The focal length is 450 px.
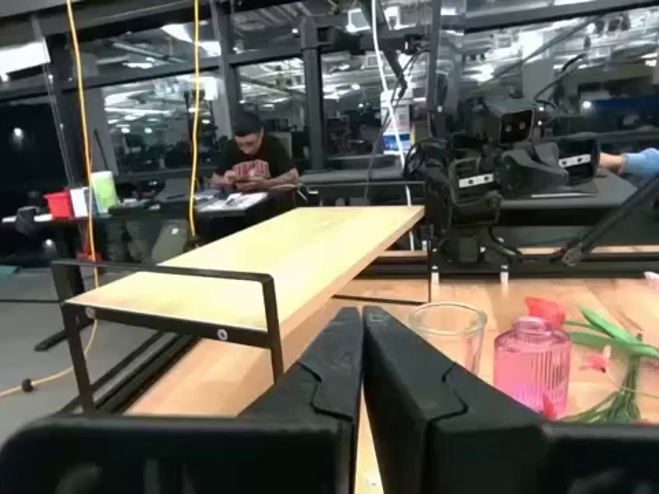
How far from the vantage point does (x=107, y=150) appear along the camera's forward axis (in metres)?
3.456

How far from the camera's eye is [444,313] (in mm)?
289

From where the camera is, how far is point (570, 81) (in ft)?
10.606

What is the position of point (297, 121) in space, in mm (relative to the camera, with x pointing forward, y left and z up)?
(3294, 243, 929)

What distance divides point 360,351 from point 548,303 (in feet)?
1.793

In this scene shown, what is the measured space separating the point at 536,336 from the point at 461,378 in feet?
1.184

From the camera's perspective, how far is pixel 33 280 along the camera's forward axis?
3614 mm

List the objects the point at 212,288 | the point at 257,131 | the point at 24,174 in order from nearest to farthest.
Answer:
the point at 212,288 < the point at 257,131 < the point at 24,174

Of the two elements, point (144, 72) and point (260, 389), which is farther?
point (144, 72)

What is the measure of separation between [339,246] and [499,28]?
3.366 meters

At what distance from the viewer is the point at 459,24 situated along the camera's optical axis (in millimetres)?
3214

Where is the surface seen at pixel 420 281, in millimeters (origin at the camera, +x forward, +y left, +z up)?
(741, -149, -58)

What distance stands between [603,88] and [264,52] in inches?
94.39

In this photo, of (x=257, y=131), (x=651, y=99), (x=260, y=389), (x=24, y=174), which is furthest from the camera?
(x=24, y=174)

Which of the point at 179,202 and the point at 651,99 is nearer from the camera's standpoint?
the point at 179,202

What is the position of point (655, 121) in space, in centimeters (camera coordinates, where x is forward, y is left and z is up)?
(316.9, -223.7, 86.3)

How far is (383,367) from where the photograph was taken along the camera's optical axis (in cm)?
8.0

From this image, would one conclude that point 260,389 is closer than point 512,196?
Yes

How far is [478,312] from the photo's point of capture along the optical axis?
284mm

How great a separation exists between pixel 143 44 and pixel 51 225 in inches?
71.79

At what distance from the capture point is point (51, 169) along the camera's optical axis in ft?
11.353

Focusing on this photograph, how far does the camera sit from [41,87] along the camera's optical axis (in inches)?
130.87

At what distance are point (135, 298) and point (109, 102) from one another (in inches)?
142.71
